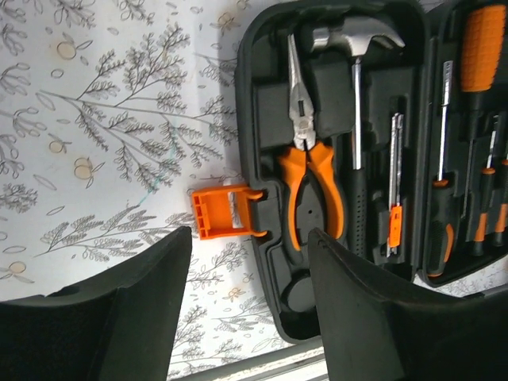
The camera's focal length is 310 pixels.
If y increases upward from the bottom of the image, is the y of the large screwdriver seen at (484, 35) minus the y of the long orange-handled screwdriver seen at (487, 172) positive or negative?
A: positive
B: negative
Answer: A: positive
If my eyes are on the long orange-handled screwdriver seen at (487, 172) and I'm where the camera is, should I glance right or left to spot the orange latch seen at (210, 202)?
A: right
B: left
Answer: B: left
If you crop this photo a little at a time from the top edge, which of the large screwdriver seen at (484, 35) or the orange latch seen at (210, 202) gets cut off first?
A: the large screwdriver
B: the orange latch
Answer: A: the large screwdriver
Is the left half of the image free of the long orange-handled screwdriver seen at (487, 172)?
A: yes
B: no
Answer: A: yes
